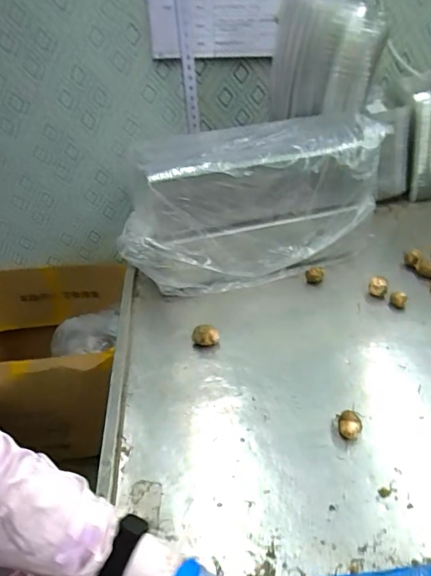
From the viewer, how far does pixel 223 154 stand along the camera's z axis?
871 millimetres

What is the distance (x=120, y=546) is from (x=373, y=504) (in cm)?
37.6

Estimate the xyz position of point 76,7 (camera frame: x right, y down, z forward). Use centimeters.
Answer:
(-32.9, -66.1, 118.4)

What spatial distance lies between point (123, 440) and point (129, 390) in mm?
101

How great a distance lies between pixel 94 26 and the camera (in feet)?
3.973

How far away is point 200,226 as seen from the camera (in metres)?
0.893

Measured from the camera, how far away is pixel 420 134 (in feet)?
3.583

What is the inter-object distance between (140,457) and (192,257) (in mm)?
374

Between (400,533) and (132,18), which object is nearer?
(400,533)

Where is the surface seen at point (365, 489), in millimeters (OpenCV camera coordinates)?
(206, 277, 617)

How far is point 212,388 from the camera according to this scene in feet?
2.540

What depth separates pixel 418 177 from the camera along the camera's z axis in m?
1.161

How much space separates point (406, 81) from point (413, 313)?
24.83 inches

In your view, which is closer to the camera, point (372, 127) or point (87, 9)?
point (372, 127)

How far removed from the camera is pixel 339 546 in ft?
1.838

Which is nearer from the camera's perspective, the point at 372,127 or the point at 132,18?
the point at 372,127

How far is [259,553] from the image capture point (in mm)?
559

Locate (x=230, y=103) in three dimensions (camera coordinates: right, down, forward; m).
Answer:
(0.044, -0.499, 1.329)

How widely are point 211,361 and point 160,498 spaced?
0.260 m

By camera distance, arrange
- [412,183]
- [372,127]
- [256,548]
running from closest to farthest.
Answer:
1. [256,548]
2. [372,127]
3. [412,183]

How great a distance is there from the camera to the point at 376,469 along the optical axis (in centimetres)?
64.4

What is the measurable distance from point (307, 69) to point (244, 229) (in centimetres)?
45.8

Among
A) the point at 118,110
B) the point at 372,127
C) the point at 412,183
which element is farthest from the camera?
the point at 118,110
